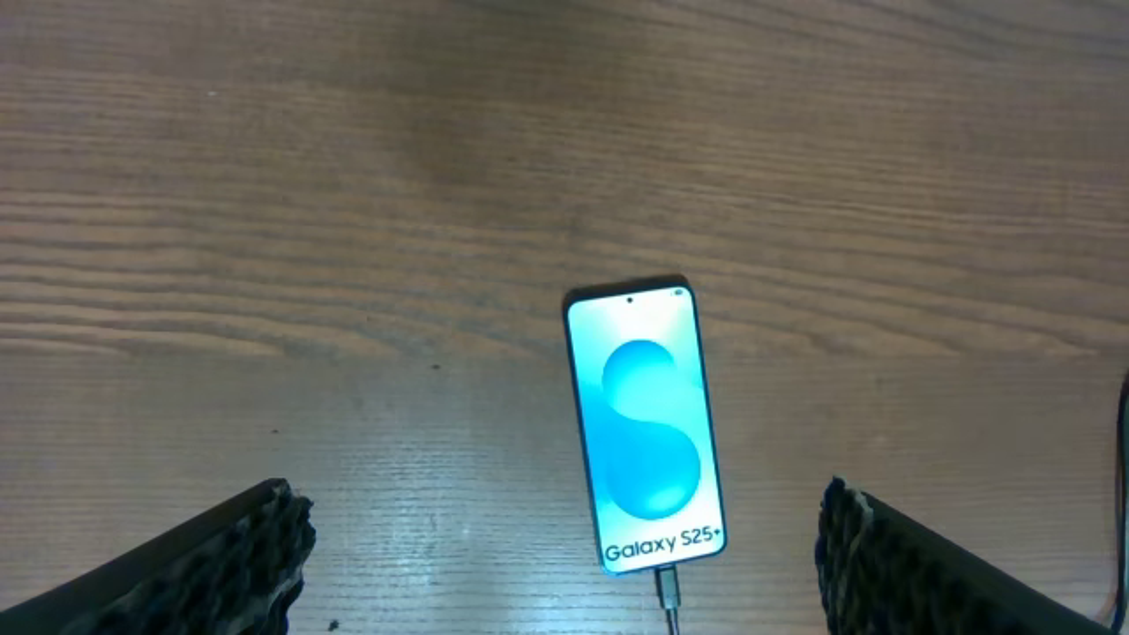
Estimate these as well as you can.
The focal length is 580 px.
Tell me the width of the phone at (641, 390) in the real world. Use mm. Around 74mm
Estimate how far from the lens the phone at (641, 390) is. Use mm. Around 319mm
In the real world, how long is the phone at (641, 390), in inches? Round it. Around 6in
